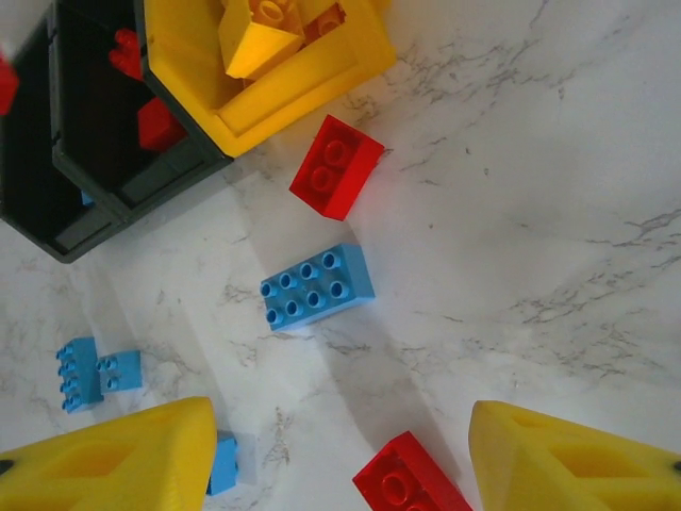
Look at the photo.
1. Compared with the blue brick at <330, 282>, does the red lego at <342, 159> have more room between it and the photo's top edge?
A. yes B. no
B.
2. The yellow bin at <237, 116> would fall on which page of a book spread, right or left, if the image is printed as-is?
A. right B. left
B.
